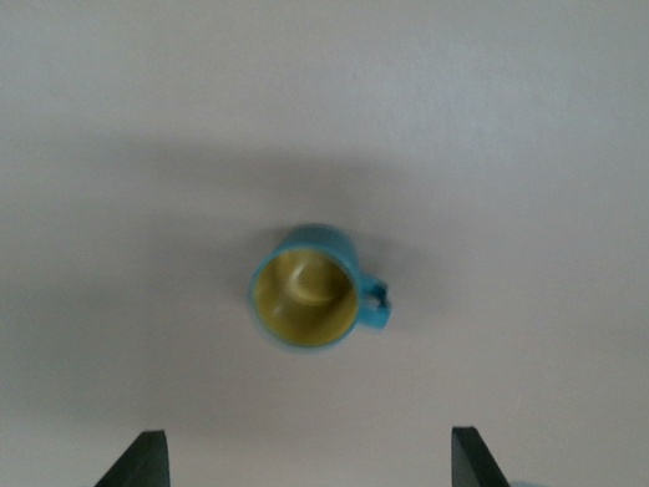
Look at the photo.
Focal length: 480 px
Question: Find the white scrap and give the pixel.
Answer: not found

Question: Quick one: depth of the table at x=308, y=446?
Answer: 18.7in

